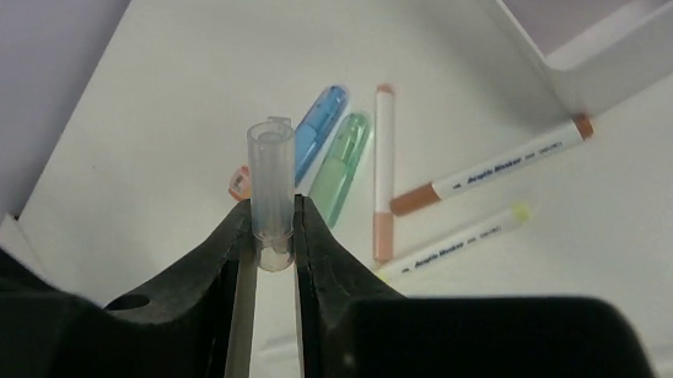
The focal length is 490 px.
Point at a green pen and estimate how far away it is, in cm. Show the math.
Location: (330, 188)
Edges: (323, 161), (353, 173)
Size in pixels = √((353 - 323)² + (173 - 161)²) = 32 px
Real size ≈ 2.4 cm
Distance = focal length · real size / size in pixels = 490 · 2.4 / 32 = 36.8 cm
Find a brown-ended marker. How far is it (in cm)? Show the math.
Location: (567, 135)
Edges: (393, 212), (591, 124)
Size in pixels = √((591 - 393)² + (212 - 124)²) = 217 px
Real size ≈ 12.2 cm
Distance = focal length · real size / size in pixels = 490 · 12.2 / 217 = 27.5 cm
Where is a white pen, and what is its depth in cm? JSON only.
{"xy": [505, 221], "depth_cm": 27.5}
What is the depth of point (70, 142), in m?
0.61
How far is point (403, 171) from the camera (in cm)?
32.5
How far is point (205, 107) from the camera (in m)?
0.47
